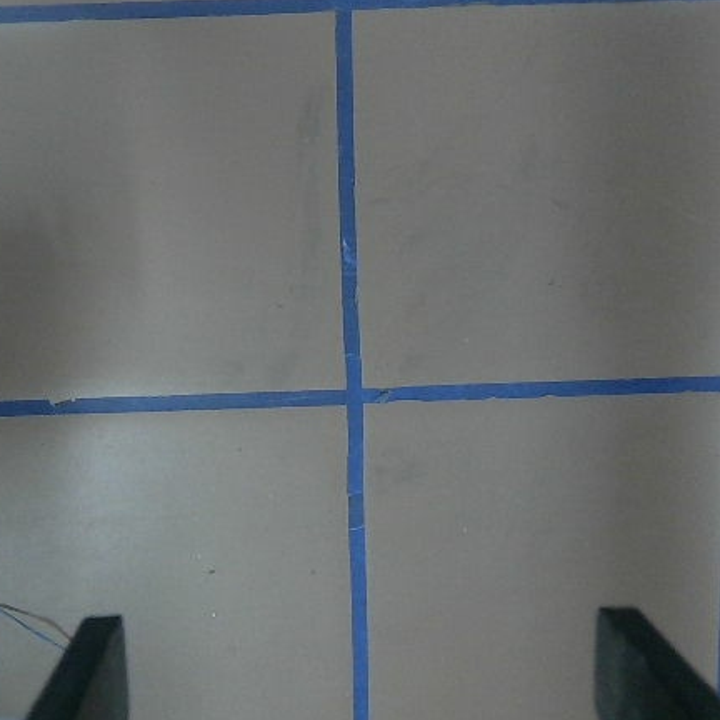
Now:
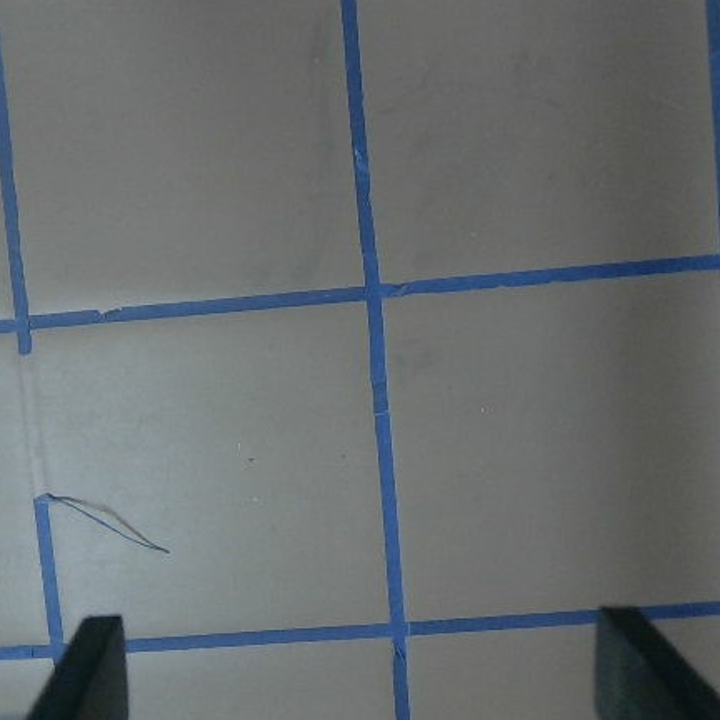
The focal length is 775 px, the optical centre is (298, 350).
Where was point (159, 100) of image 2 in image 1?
[128, 173]
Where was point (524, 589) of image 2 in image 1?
[499, 719]
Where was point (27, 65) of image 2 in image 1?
out of view
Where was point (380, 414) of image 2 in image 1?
[356, 528]
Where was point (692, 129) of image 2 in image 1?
[704, 241]
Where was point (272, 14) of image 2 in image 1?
[260, 86]
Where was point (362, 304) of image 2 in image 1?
[341, 408]
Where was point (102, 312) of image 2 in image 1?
[53, 403]
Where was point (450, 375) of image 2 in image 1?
[433, 490]
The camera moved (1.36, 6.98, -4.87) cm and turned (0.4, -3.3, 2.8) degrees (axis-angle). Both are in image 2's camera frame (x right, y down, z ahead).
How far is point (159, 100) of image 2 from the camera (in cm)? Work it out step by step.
In image 1: (128, 173)
Lens distortion: small
Corrected for the turn = (128, 173) rotated by (-0.4, 3.3, -2.8) degrees = (166, 188)
Disparity in y = 188 - 100 = 88 px
Pixels from centre = 188 - 350 = -162 px
Depth = (focal length * move down - pixels from centre * move ahead) / disparity = (775 * 6.98 - (-162) * (-4.87)) / 88 = (5409.5 - 788.94) / 88 = 4620.56 / 88 = 52.5 cm
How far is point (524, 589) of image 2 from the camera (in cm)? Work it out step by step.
In image 1: (499, 719)
Lens distortion: small
Corrected for the turn = (499, 719) rotated by (-0.4, 3.3, -2.8) degrees = (567, 721)
Disparity in y = 721 - 589 = 132 px
Pixels from centre = 721 - 350 = 371 px
Depth = (focal length * move down - pixels from centre * move ahead) / disparity = (775 * 6.98 - 371 * (-4.87)) / 132 = (5409.5 - (-1806.77)) / 132 = 7216.27 / 132 = 54.7 cm
